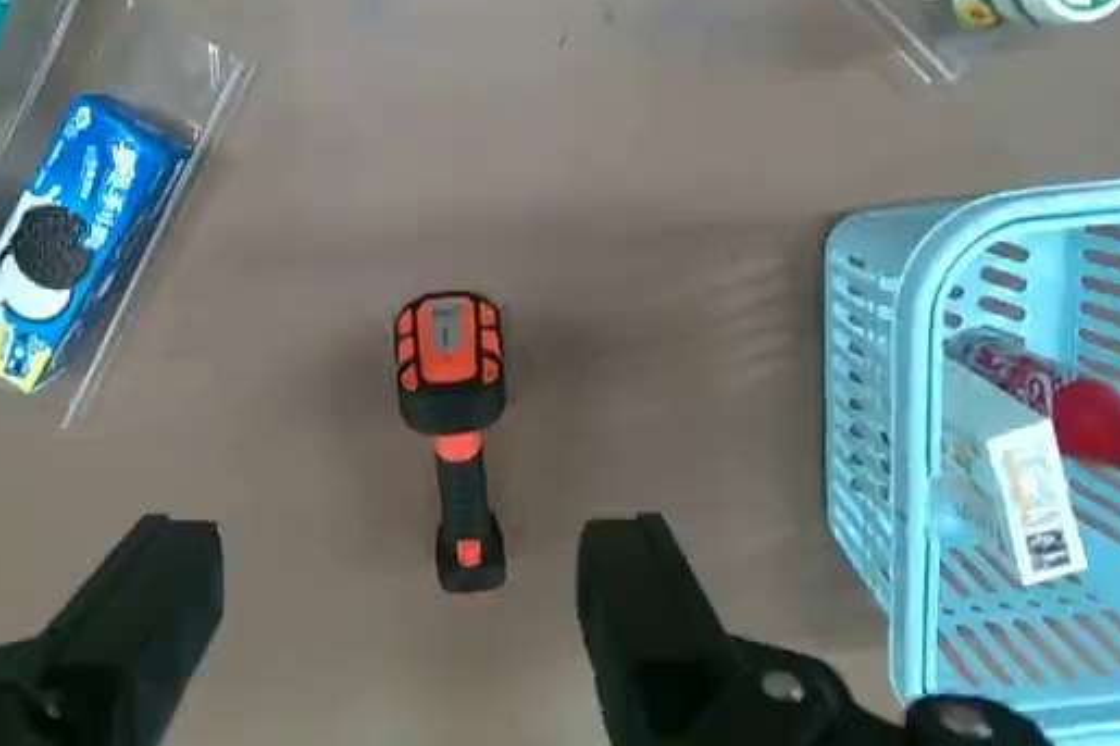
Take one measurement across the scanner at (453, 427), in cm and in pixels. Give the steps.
Physical span ≈ 20.2 cm
Endpoints: (446, 292), (462, 591)
Span in the image = √((462 - 446)² + (591 - 292)²) = 299 px
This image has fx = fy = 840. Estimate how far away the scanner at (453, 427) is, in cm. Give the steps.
Depth = focal length · physical span / span in the image = 840 · 20.2 / 299 = 56.7 cm
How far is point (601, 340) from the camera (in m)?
0.601
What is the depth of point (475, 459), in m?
0.547
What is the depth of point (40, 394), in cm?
60.3
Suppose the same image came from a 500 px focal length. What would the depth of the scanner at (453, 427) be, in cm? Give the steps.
Depth = focal length · physical span / span in the image = 500 · 20.2 / 299 = 33.8 cm
